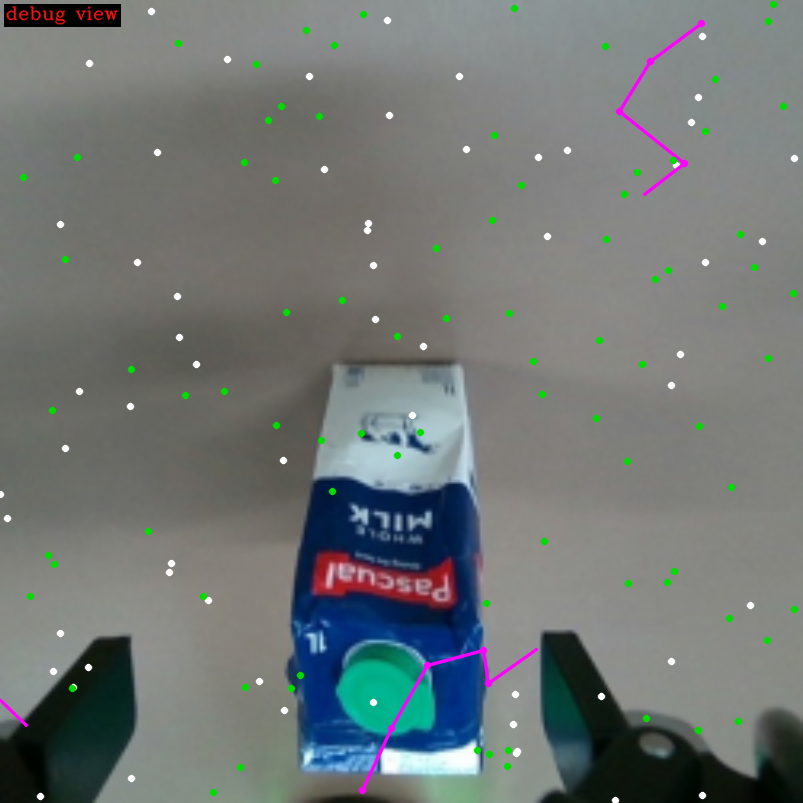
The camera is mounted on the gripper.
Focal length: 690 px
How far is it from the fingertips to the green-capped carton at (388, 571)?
10.4 centimeters
